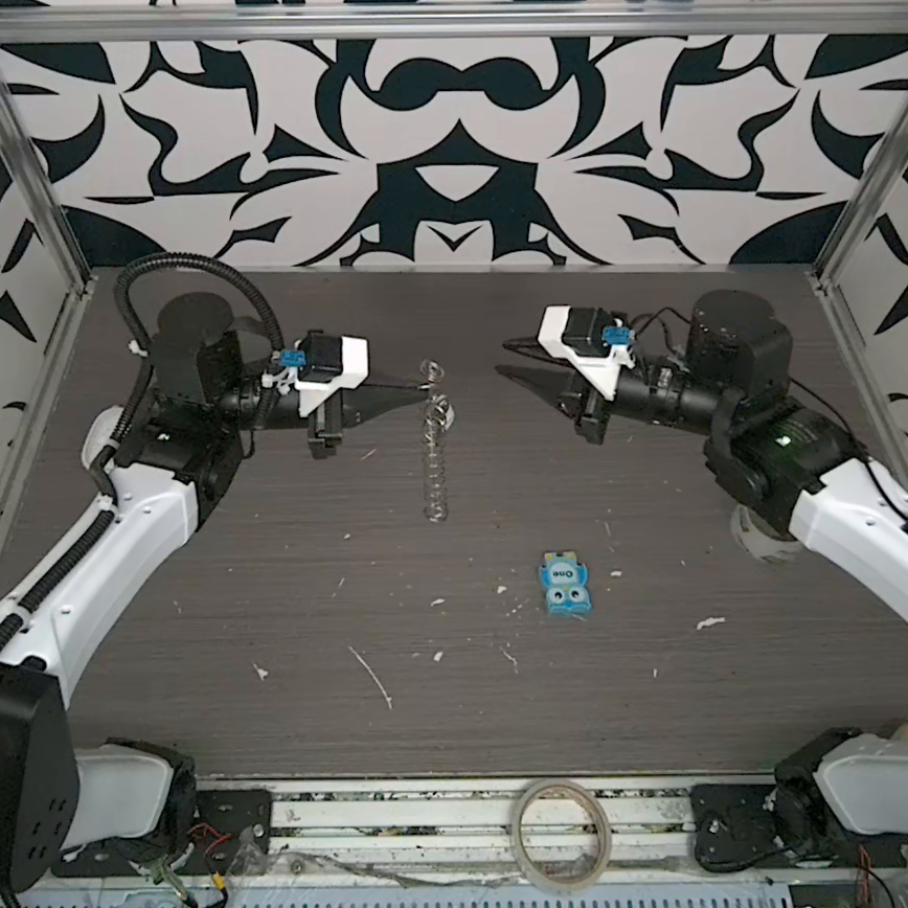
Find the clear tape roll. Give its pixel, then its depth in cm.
(603, 811), 75.8 cm
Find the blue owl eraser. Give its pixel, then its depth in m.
(567, 583), 0.899 m
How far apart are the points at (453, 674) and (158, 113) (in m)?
0.793
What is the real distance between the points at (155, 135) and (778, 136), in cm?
85.6
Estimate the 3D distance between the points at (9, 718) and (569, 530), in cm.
67.4
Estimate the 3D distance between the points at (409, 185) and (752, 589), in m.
0.694
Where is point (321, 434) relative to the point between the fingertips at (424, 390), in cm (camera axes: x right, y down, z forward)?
-8.3, 3.3, -5.1
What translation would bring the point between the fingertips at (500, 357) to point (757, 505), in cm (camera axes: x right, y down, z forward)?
17.0, 10.5, -13.3
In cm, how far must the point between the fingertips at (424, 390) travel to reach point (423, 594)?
32.8
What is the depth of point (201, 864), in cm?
73.2
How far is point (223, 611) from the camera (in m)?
0.894
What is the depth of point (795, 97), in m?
1.054
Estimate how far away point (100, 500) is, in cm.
54.7
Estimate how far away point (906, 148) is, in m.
1.076
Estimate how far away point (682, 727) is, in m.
0.816
